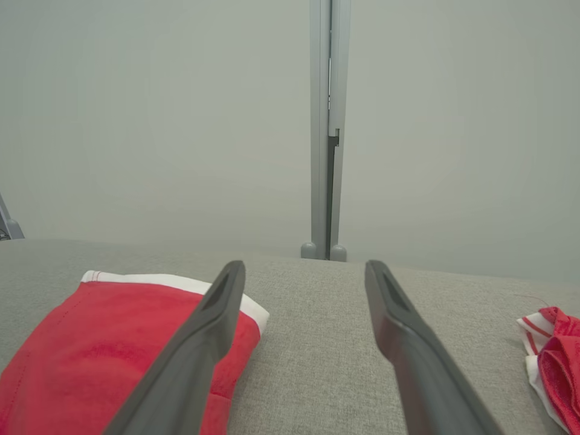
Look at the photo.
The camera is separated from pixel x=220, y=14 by 600 mm.
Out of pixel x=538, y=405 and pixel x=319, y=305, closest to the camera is pixel x=538, y=405.
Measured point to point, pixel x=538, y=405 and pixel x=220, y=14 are 728 mm apart.
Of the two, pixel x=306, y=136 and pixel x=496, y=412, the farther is pixel x=306, y=136.
